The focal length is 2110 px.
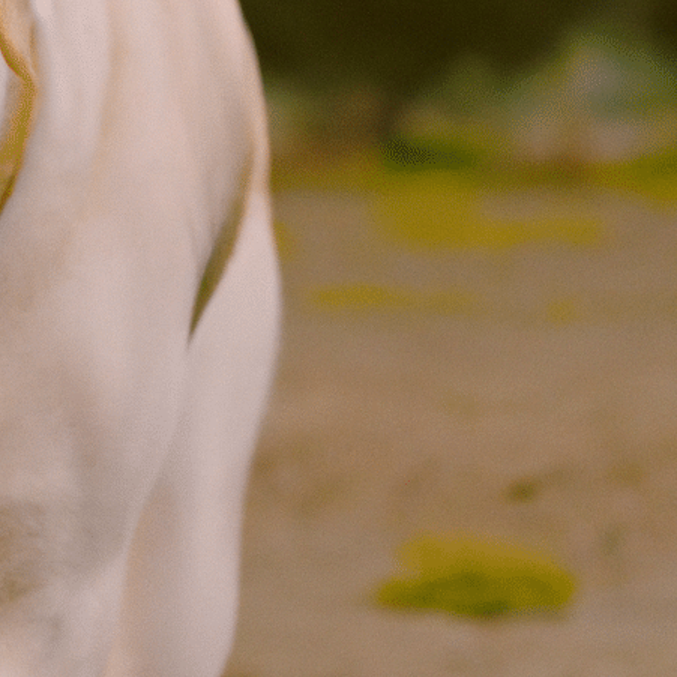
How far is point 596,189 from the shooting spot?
22855 millimetres

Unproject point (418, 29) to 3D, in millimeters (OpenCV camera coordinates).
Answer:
(987, -3813, 26473)

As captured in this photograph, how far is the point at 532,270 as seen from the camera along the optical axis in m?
14.5

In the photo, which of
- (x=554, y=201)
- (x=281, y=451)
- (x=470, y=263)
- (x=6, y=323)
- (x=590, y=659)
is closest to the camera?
(x=6, y=323)

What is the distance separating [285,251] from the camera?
15804 millimetres

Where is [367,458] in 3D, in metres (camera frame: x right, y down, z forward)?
(0.11, 0.45, 7.87)

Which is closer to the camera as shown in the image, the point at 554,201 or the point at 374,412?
the point at 374,412

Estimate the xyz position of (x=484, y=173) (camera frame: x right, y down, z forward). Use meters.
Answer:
(1.72, -1.95, 25.17)

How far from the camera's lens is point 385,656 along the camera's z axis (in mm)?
5524

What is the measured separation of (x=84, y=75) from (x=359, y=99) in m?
24.6

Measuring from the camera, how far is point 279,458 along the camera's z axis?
7.86 metres

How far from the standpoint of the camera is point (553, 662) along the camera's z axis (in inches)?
216

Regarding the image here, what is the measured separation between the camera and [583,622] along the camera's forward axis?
592 cm

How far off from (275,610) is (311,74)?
20.8 meters

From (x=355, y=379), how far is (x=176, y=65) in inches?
267

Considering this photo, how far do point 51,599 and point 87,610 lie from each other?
0.06 meters

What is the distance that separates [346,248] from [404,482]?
8.61 meters

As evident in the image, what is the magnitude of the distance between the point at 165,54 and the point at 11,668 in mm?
867

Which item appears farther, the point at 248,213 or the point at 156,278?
the point at 248,213

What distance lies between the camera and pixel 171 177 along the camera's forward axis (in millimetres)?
2597

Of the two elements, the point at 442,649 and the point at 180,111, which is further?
the point at 442,649

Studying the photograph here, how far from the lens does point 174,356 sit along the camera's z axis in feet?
8.38

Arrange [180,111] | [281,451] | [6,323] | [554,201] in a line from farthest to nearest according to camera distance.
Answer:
1. [554,201]
2. [281,451]
3. [180,111]
4. [6,323]
